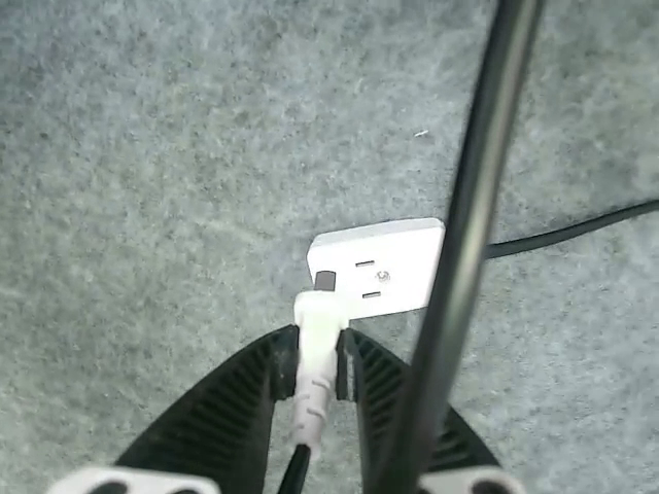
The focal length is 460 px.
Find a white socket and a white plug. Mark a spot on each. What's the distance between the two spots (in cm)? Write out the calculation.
White socket: pixel (376, 268), depth ≈ 16.3 cm
White plug: pixel (314, 360), depth ≈ 12.8 cm
Offset across the image ≈ 3.1 cm
Depth offset = 16.3 − 12.8 = 3.5 cm
Straight-line distance = √(offset across the image² + depth offset²) = √(3.1² + 3.5²) = 4.7 cm
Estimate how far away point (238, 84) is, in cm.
16.2
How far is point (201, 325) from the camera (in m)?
0.204
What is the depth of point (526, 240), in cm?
16.9
